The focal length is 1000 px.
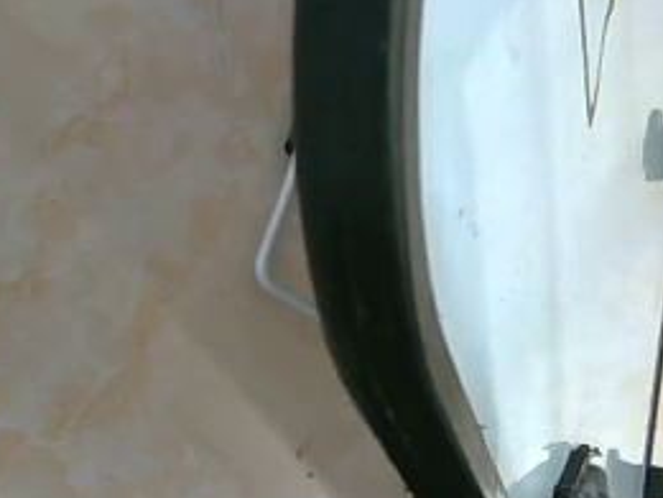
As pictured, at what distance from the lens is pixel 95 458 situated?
25.2cm

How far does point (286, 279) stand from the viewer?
29.5 cm

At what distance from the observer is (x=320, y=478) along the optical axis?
0.281 m

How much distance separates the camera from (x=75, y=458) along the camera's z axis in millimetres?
249

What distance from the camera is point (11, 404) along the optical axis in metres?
0.246

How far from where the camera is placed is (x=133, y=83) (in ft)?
0.952

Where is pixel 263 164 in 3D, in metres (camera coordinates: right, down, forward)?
(-0.019, -0.024, 0.304)

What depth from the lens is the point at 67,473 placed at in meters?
0.247

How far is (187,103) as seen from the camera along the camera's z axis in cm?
29.7

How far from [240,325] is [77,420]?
52 mm

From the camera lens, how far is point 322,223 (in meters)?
0.071

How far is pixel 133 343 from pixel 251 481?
0.155ft

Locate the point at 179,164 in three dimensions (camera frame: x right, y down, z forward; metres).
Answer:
(-0.040, -0.022, 0.290)

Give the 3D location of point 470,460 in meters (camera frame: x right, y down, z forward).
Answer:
(0.012, 0.018, 0.083)
